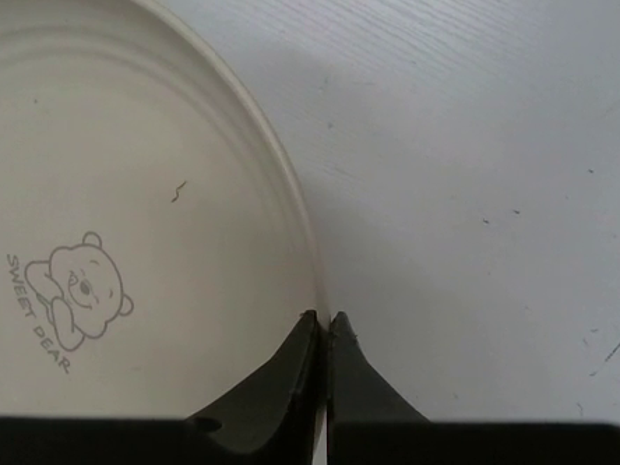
Of the two, point (467, 416) and the cream plate at pixel (56, 198), the farther is point (467, 416).
Point (582, 48) lies at roughly 34.8cm from the camera.
Comparing how far point (219, 344) and point (334, 18) are from the camera, the farther is point (334, 18).
Point (45, 374) lies at a distance from point (219, 344) of about 7.7cm.
The vector from the cream plate at pixel (56, 198) to point (467, 416) has a length of 34.8cm.
